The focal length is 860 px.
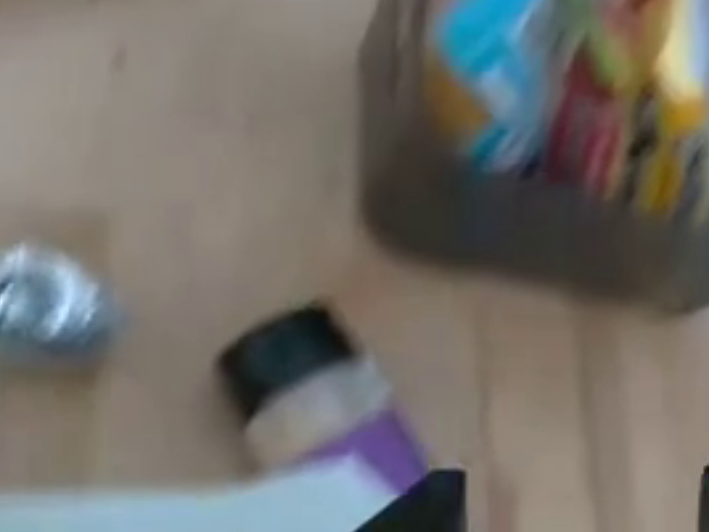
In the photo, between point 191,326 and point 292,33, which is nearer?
point 191,326

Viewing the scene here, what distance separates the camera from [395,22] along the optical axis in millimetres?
330

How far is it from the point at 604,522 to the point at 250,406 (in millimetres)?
156

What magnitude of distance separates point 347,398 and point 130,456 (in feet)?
0.240

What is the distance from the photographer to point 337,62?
1.240ft

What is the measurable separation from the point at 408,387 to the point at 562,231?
8.3 cm

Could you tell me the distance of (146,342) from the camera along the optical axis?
0.986 feet

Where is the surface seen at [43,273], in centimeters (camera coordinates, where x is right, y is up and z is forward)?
(-9.2, -0.3, 28.0)

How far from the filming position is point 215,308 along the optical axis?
0.314 m

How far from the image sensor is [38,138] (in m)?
0.319

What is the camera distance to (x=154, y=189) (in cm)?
32.5

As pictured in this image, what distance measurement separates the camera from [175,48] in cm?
35.3

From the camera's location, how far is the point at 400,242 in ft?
1.113

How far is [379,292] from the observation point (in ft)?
1.110

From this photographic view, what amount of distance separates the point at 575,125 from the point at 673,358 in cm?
14.6

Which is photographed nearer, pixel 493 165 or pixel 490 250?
pixel 493 165

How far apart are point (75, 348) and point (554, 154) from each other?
0.166 metres

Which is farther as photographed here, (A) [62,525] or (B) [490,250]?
(B) [490,250]

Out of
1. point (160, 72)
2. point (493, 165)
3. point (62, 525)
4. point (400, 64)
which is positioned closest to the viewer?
point (62, 525)

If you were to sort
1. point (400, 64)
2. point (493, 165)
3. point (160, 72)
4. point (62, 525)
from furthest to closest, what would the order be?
point (160, 72), point (400, 64), point (493, 165), point (62, 525)

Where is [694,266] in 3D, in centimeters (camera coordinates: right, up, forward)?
(14.1, 0.1, 34.1)

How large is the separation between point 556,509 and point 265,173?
0.567 ft

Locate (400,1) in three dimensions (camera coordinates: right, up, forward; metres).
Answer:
(0.018, 0.096, 0.325)
